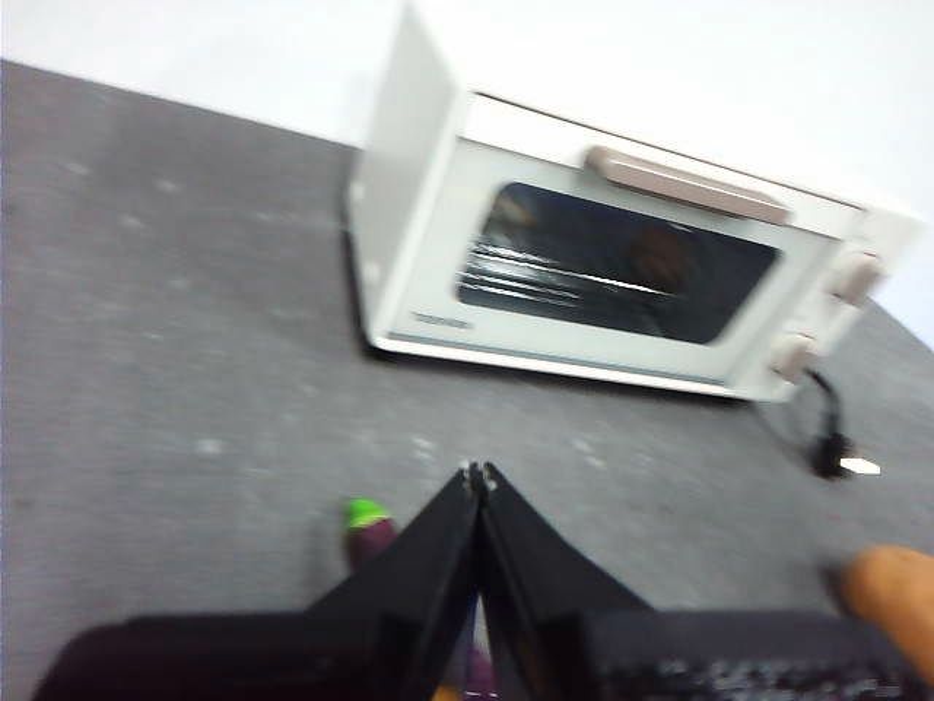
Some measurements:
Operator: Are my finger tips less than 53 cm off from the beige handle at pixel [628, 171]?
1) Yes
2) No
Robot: 1
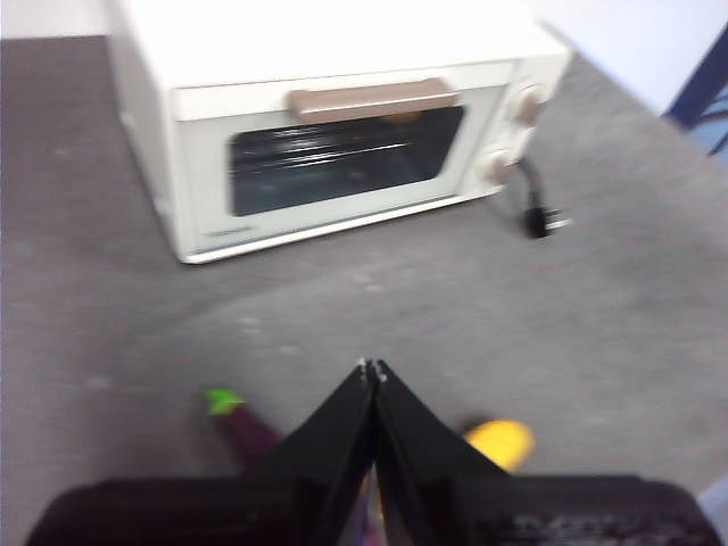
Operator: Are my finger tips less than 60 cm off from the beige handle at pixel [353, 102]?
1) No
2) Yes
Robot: 2
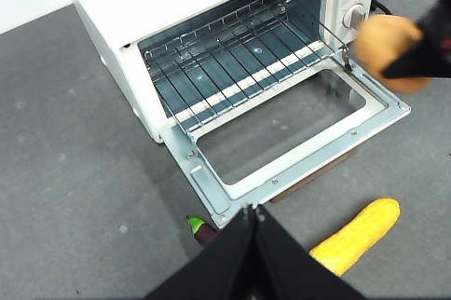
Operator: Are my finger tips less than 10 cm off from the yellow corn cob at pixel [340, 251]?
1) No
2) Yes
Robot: 1
